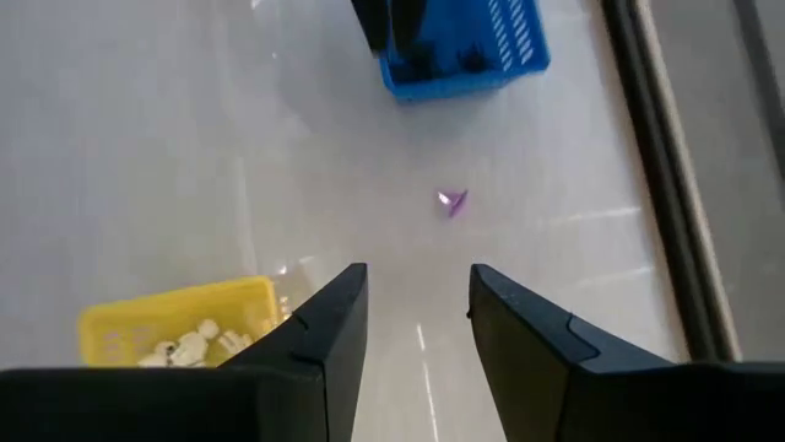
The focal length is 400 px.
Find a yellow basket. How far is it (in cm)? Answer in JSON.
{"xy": [124, 325], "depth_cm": 25.5}
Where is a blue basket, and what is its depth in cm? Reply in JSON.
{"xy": [492, 26], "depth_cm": 32.0}
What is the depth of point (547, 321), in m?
0.075
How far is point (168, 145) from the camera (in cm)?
30.3
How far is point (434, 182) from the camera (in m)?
0.313
